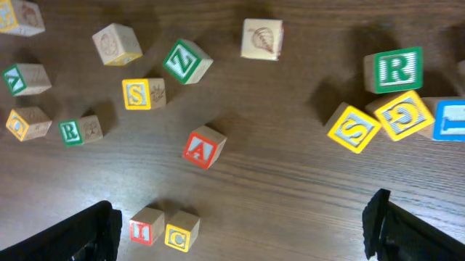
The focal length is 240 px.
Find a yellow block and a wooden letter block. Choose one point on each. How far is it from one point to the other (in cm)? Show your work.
Yellow block: pixel (404, 116), depth ≈ 17.9 cm
Wooden letter block: pixel (264, 30), depth ≈ 19.3 cm
Offset across the image ≈ 12.8 cm
Depth offset = 19.3 - 17.9 = 1.4 cm
Distance = √(offset across the image² + depth offset²) = √(12.8² + 1.4²) = 12.9 cm
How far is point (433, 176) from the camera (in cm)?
21.0
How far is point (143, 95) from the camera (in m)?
0.238
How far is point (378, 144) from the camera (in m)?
0.216
